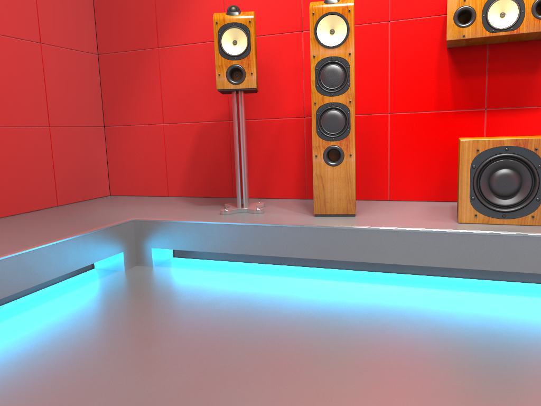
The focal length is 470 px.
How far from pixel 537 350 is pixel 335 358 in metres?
0.60

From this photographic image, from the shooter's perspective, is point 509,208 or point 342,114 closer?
point 509,208

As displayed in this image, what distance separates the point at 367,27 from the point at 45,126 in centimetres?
201

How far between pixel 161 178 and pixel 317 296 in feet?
5.71

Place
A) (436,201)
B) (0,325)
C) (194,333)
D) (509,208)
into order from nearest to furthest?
(194,333)
(0,325)
(509,208)
(436,201)

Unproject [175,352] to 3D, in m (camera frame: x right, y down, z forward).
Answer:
(-0.30, 0.47, 1.47)

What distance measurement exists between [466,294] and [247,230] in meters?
0.98

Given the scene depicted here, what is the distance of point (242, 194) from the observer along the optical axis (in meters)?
2.60

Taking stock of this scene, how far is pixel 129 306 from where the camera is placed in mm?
1879

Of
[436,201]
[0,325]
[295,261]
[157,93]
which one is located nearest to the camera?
[0,325]

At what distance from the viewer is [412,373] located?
1290 mm

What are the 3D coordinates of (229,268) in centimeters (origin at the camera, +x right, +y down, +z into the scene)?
(-21, 33, 236)

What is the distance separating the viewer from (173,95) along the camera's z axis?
3.13m

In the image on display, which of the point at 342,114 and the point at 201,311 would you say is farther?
the point at 342,114

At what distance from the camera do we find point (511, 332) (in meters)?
1.52

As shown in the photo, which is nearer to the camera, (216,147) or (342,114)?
(342,114)

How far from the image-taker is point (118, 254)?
237 centimetres

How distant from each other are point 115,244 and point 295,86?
4.54 ft

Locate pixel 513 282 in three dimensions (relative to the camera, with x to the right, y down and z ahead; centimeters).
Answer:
(104, 34, 201)

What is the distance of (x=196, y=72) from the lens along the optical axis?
304 centimetres

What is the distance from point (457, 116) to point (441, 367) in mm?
1617

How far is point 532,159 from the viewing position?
6.22ft

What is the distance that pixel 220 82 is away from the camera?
237 centimetres
